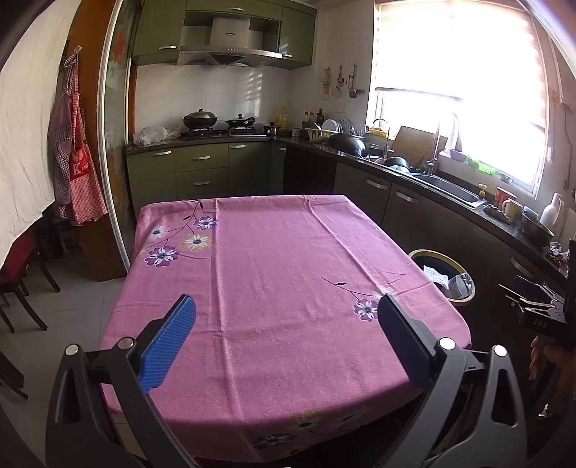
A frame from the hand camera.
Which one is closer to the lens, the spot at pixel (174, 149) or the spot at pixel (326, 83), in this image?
The spot at pixel (174, 149).

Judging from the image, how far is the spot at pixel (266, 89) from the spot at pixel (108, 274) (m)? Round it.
Around 2.3 metres.

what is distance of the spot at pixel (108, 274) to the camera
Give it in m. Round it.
Around 1.1 metres.

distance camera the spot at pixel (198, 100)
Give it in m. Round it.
Around 1.8 metres.

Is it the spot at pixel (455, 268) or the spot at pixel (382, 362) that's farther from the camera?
The spot at pixel (455, 268).

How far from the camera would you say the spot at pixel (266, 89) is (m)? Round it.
Around 2.0 metres.

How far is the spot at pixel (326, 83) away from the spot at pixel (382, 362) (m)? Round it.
Around 2.3 metres.

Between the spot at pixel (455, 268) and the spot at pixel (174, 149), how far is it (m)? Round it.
Around 1.9 metres.

